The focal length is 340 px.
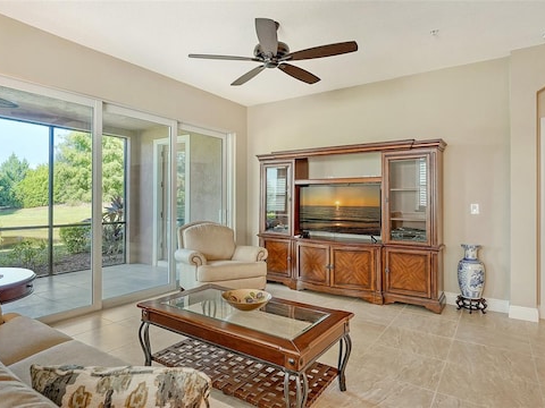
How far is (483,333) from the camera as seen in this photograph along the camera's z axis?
343cm

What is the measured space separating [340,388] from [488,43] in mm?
3688

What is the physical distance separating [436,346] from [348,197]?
7.23 feet

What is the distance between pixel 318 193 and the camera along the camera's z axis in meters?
5.04

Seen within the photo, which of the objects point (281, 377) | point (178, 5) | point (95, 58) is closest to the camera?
point (281, 377)

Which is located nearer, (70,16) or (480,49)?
(70,16)

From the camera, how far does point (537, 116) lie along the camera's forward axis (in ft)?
12.8

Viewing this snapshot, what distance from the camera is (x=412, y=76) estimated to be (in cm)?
457

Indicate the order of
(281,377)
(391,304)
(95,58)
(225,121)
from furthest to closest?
(225,121)
(391,304)
(95,58)
(281,377)

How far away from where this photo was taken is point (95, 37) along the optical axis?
10.8 feet

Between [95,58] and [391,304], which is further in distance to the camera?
[391,304]

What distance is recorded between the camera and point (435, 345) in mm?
3112

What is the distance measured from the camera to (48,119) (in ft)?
10.8

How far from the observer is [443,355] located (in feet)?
9.54

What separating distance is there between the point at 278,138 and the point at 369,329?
329 cm

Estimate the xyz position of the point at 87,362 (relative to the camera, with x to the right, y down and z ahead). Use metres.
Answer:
(-0.86, 0.74, 1.51)

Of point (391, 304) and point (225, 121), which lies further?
point (225, 121)

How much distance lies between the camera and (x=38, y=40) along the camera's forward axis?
10.0 ft

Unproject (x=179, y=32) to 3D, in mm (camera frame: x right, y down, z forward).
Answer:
(-908, -1678, 3242)

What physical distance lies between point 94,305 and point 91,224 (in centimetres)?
90

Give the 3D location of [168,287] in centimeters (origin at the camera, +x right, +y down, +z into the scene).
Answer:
(-145, 116, 459)

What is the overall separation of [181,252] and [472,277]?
335 cm

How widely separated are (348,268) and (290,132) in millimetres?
2340
